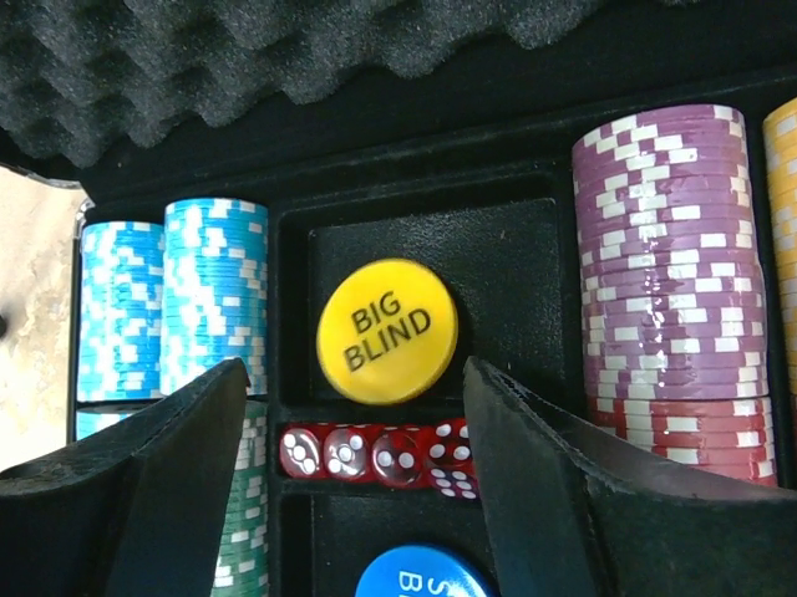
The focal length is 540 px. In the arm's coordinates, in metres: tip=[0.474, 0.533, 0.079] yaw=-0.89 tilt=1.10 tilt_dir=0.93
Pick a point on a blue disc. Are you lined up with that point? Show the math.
Blue disc: at (417, 571)
Going straight down, the gripper lands at: (394, 405)
Offset right in the picture: about 0.002 m
Offset up in the picture: about -0.053 m
Picture right, in the arm's axes = (cos(yaw), sin(yaw)) = (cos(-0.89), sin(-0.89)) = (0.629, -0.777)
Picture up, in the arm's axes = (-sin(yaw), cos(yaw)) = (0.777, 0.629)
Move = offset right * picture right + offset up * picture up = 0.002 * (0.629, -0.777) + (-0.053) * (0.777, 0.629) = (-0.040, -0.035) m
Goal = tip + move = (0.474, 0.533) + (-0.040, -0.035) = (0.434, 0.498) m
Distance to move = sqrt((-0.040)^2 + (-0.035)^2) = 0.053 m
Lined up (within 0.02 m)? 0.053 >= 0.02, so no
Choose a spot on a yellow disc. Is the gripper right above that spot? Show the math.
Yellow disc: at (387, 326)
Going straight down, the gripper lands at: (394, 405)
Offset right in the picture: about -0.002 m
Offset up in the picture: about 0.026 m
Picture right, in the arm's axes = (cos(yaw), sin(yaw)) = (cos(-0.89), sin(-0.89)) = (0.629, -0.777)
Picture up, in the arm's axes = (-sin(yaw), cos(yaw)) = (0.777, 0.629)
Move = offset right * picture right + offset up * picture up = -0.002 * (0.629, -0.777) + 0.026 * (0.777, 0.629) = (0.019, 0.018) m
Goal = tip + move = (0.474, 0.533) + (0.019, 0.018) = (0.493, 0.551) m
Distance to move = sqrt(0.019^2 + 0.018^2) = 0.026 m
Lined up (within 0.02 m)? 0.026 >= 0.02, so no
